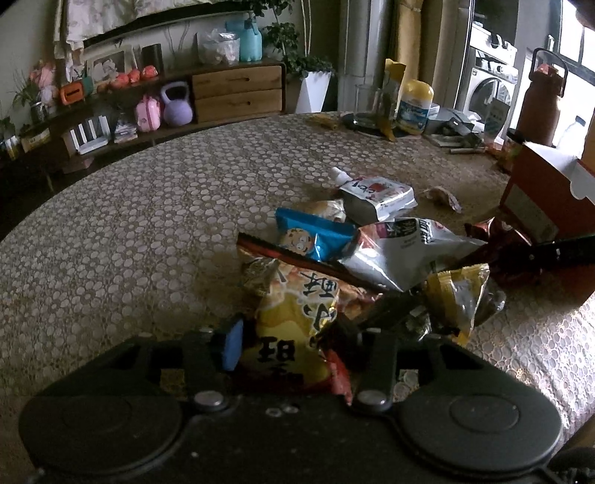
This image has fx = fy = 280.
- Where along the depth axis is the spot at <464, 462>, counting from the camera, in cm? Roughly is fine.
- Close to 3 centimetres.
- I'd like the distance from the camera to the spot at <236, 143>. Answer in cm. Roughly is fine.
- 43 centimetres or so.
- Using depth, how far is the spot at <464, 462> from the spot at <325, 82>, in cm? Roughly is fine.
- It's about 178 centimetres.
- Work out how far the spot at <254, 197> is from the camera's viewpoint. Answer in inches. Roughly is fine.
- Approximately 13 inches.
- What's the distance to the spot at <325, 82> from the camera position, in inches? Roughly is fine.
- Around 57 inches.
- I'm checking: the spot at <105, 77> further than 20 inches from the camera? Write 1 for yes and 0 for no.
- 1
